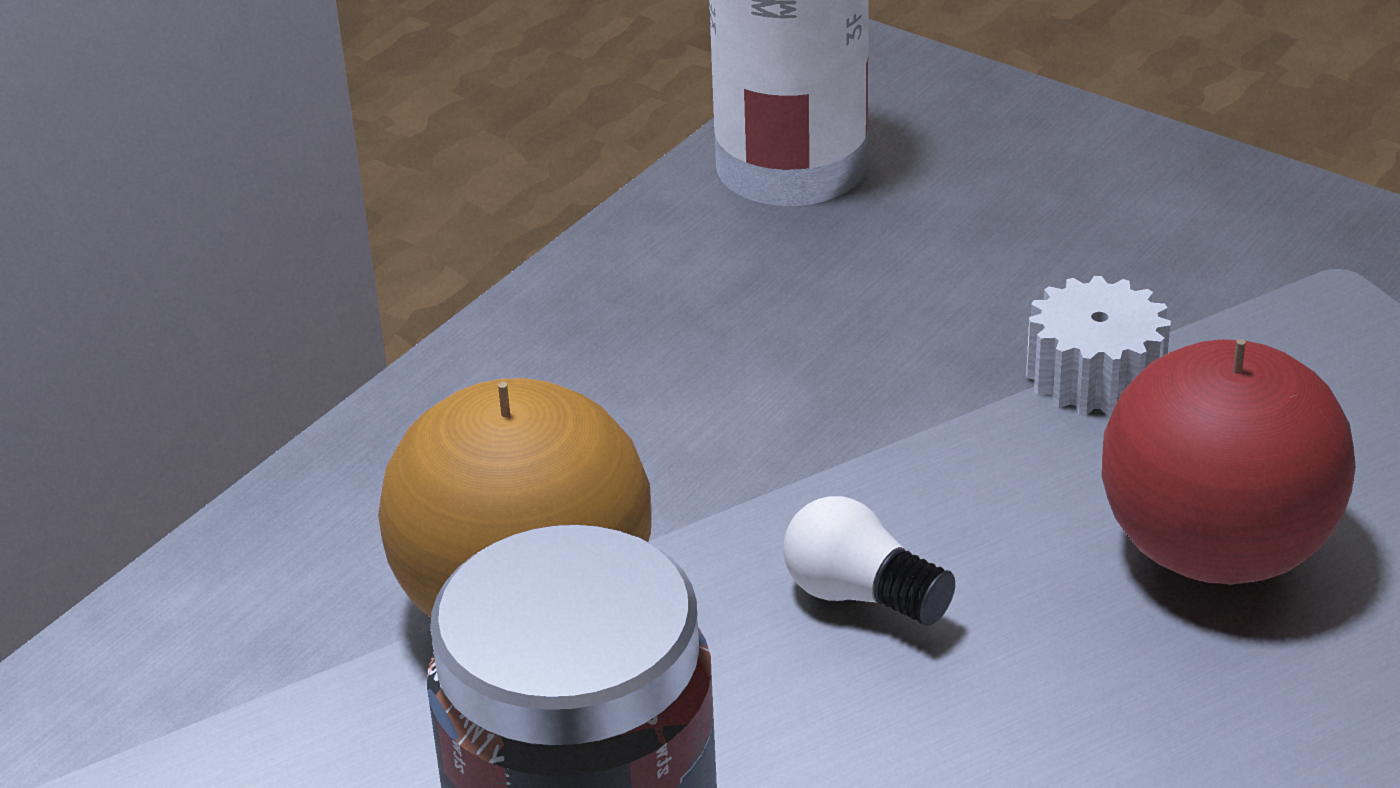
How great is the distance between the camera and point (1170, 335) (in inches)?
32.96

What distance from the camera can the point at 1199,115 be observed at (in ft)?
7.54

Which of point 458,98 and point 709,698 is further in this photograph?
point 458,98

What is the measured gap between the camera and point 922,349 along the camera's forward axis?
0.84 metres

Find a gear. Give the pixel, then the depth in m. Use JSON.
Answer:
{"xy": [1093, 342], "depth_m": 0.799}

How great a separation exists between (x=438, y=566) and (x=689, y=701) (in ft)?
0.42

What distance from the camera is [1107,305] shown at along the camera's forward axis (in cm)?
81.4

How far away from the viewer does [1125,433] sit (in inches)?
28.49

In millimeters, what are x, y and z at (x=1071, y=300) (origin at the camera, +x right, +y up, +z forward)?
(116, 29, 817)

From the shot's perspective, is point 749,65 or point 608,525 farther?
point 749,65

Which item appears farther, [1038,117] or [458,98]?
[458,98]

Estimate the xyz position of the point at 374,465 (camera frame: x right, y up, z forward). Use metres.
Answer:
(-0.100, -0.022, 0.802)

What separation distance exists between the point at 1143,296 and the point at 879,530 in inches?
5.53

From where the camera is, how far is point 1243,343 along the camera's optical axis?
0.71m

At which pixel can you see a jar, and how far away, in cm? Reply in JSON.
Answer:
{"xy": [571, 667], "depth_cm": 57.5}

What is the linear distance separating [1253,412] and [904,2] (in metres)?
1.80

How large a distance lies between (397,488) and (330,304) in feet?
1.96

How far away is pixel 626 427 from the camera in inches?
31.98

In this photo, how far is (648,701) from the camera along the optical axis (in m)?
0.58
